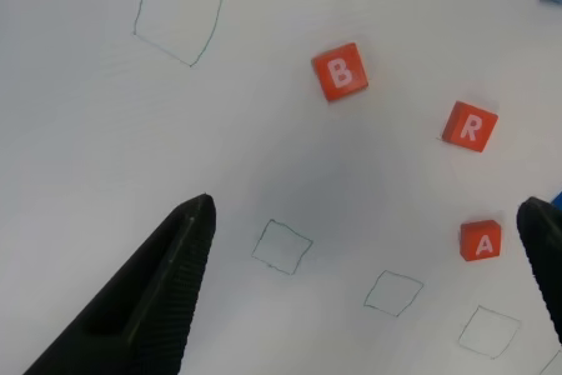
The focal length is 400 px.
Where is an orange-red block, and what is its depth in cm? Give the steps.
Location: (480, 236)
Opposite edges: (460, 240), (500, 240)
Span in pixels = 500 − 460 = 40 px
Real span ≈ 3.3 cm
Depth = focal length × real span / span in pixels = 400 × 3.3 / 40 = 33.0 cm
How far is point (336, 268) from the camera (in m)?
0.343
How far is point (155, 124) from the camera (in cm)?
27.7
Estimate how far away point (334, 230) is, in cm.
32.8
